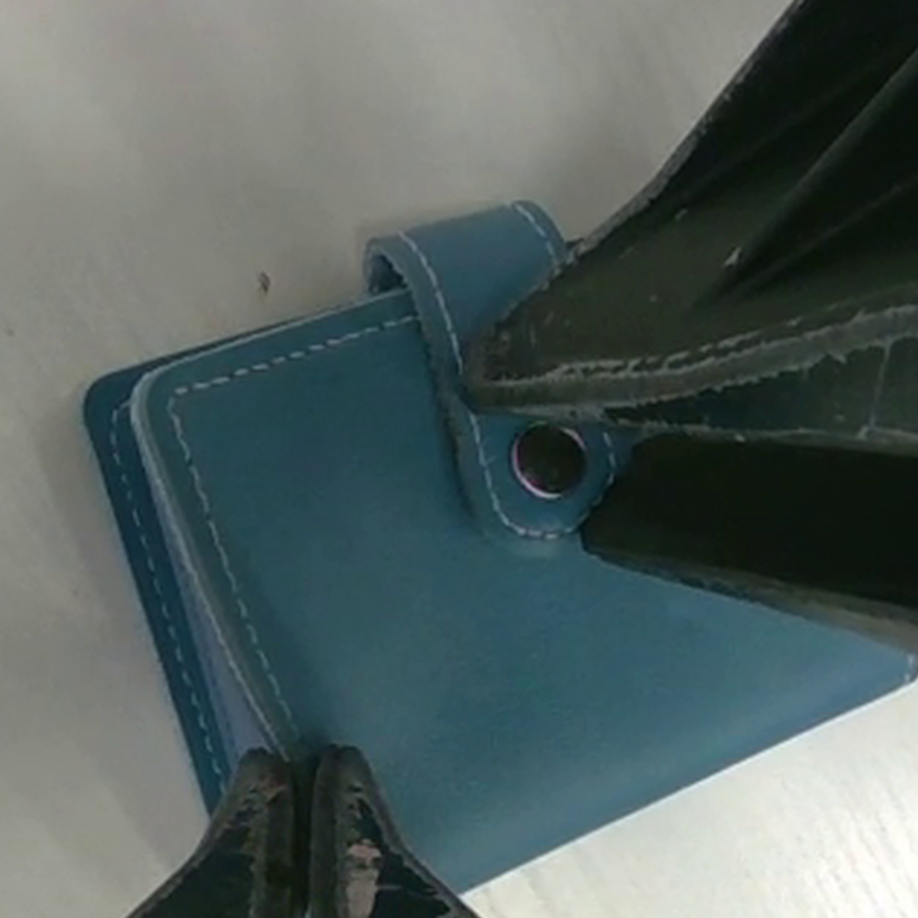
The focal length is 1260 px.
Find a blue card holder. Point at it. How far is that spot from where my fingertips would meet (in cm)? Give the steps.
Where the fingertips would meet: pixel (308, 780), depth ≈ 14.9 cm
Blue card holder: pixel (384, 611), depth ≈ 15.1 cm
Ahead = object depth - fingertip depth = 15.1 - 14.9 = 0.2 cm
Right of the fingertips ≈ 0.9 cm
Down from the fingertips ≈ -2.0 cm
Distance = √(ahead² + right² + down²) = √(0.2² + 0.9² + (-2.0)²) = 2.2 cm
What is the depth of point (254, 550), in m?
0.144
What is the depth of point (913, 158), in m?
0.105
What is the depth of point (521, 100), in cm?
17.1
